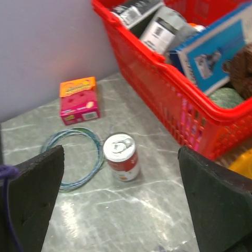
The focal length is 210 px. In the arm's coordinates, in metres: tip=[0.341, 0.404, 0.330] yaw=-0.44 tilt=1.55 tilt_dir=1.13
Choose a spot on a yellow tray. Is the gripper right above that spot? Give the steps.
Yellow tray: pixel (237, 164)
Going straight down, the gripper lands at: (147, 235)
Error right in the image: about 0.179 m
Error up in the image: about 0.105 m
Image right, in the arm's axes = (cos(yaw), sin(yaw)) = (cos(-0.44), sin(-0.44)) = (0.905, -0.426)
Image up, in the arm's axes = (-sin(yaw), cos(yaw)) = (0.426, 0.905)
Move = error right * image right + error up * image up = 0.179 * (0.905, -0.426) + 0.105 * (0.426, 0.905) = (0.207, 0.019) m
Target = tip + move = (0.341, 0.404) + (0.207, 0.019) = (0.548, 0.423) m
Length of the move = sqrt(0.207^2 + 0.019^2) = 0.208 m
Lined up (within 0.02 m)? 0.208 >= 0.02, so no
